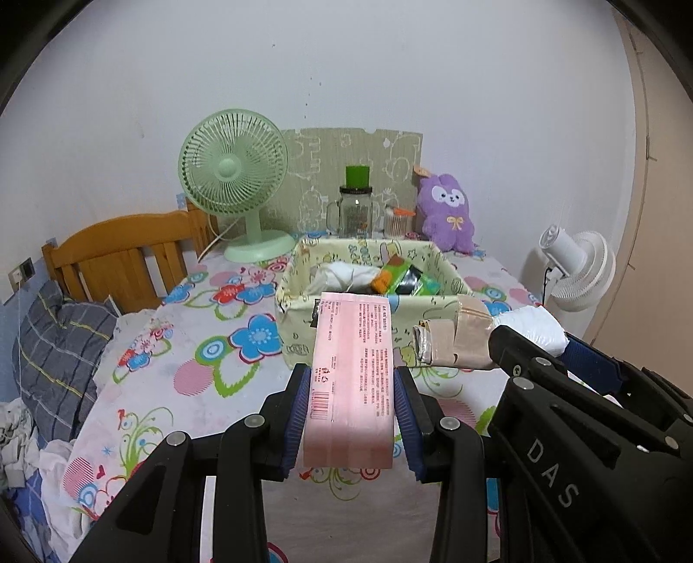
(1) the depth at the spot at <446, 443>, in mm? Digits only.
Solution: 68
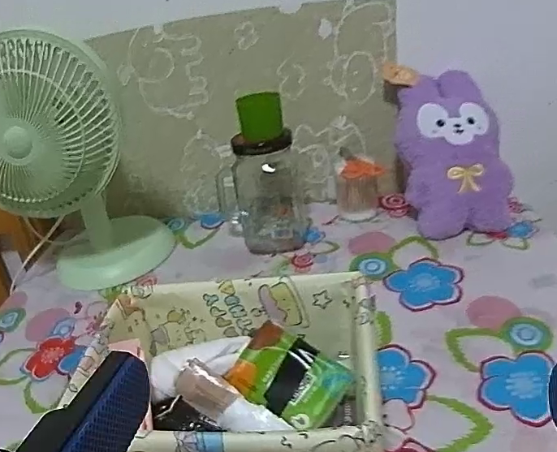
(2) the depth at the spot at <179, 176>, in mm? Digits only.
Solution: 721
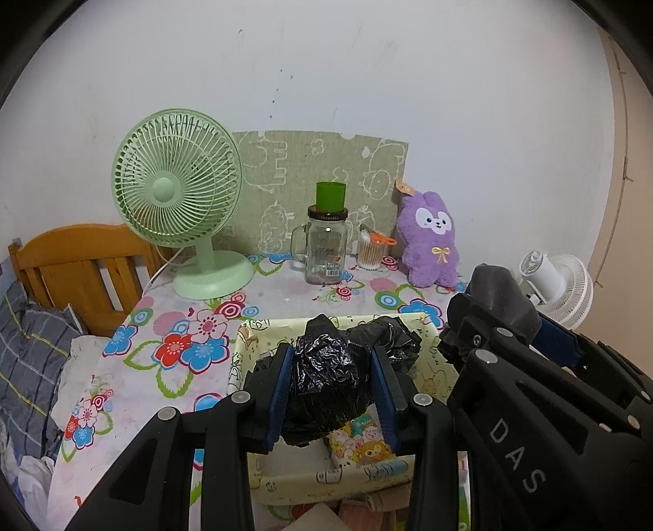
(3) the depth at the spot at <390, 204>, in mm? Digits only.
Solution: 551
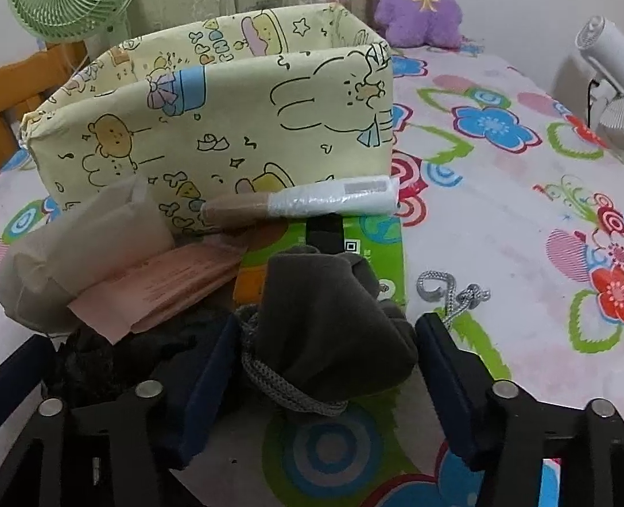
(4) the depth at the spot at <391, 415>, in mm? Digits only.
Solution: 124
